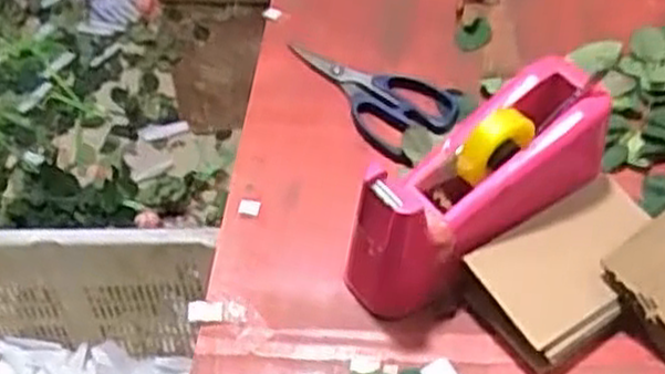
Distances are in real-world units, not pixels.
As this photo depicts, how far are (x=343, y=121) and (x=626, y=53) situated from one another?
0.822 feet

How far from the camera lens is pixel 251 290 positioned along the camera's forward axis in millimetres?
620

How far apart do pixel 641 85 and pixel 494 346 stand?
0.928 ft

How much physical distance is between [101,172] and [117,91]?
0.206 metres

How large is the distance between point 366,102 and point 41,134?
1.165m

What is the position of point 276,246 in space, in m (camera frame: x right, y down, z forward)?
(-0.042, 0.044, 0.641)

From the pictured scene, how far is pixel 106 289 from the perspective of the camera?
4.164 feet

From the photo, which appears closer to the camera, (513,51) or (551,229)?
(551,229)

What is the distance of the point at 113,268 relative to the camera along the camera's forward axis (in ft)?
4.044

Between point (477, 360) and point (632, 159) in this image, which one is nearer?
point (477, 360)

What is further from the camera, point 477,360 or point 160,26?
point 160,26

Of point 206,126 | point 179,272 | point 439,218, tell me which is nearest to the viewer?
point 439,218

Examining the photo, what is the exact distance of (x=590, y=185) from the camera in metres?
0.614

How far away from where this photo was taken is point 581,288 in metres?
0.571

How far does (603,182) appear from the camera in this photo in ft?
2.025

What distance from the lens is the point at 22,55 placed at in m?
1.887

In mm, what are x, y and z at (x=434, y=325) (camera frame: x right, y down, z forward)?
(71, 96, 594)

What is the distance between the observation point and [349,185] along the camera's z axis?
0.676 m

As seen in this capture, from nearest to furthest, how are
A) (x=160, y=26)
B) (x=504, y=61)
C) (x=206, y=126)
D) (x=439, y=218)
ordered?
(x=439, y=218) → (x=504, y=61) → (x=206, y=126) → (x=160, y=26)

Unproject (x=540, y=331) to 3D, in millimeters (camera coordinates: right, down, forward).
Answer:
(135, 94, 554)

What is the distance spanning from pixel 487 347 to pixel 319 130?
0.757 feet

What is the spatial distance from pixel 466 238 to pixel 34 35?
1.598 meters

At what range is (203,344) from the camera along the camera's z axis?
0.590 meters
